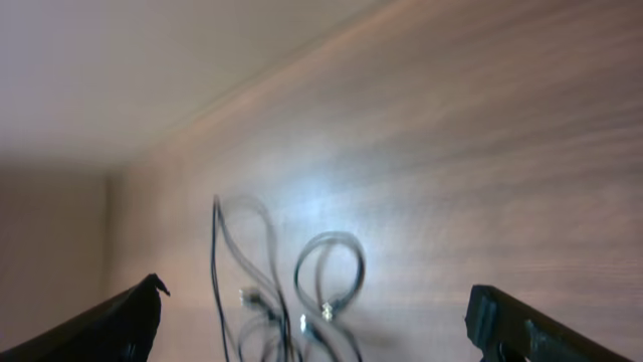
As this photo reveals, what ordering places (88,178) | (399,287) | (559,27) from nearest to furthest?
1. (559,27)
2. (399,287)
3. (88,178)

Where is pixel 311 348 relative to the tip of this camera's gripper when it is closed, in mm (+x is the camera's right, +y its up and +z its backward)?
(-9, -201, -361)

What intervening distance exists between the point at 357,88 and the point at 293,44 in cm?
13.0

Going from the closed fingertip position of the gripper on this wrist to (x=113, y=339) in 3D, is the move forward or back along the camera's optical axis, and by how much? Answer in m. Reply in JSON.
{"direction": "back", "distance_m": 0.020}

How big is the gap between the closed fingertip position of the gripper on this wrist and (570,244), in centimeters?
30.2

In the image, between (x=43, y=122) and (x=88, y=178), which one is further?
(x=88, y=178)

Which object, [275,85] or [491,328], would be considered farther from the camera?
[275,85]

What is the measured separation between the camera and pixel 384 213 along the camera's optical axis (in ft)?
1.339

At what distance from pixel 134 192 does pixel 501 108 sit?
2.837 feet

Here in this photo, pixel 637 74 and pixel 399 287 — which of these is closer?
pixel 637 74

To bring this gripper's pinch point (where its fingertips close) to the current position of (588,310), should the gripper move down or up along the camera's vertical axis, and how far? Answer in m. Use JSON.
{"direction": "down", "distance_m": 0.078}

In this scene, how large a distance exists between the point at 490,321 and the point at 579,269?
27.5 cm

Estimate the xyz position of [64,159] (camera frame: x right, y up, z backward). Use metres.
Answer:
(-0.618, 0.051, -0.787)

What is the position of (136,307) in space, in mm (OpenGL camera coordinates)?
(-47, -32, -83)

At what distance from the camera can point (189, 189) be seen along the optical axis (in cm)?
69.3

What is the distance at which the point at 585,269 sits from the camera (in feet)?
0.930

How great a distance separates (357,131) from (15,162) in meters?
0.837

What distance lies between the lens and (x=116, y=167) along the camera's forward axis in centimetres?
88.2

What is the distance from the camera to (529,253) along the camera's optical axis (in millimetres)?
309

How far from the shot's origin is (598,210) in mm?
282

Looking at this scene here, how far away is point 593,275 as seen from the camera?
0.918 ft

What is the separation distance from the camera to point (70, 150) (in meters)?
0.748

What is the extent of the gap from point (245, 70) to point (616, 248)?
1.714 feet

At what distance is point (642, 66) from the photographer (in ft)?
0.899

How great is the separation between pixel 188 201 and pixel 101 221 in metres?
0.438

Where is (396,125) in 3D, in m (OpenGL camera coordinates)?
(0.098, 0.069, -0.409)

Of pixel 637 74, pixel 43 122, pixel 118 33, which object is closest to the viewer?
pixel 637 74
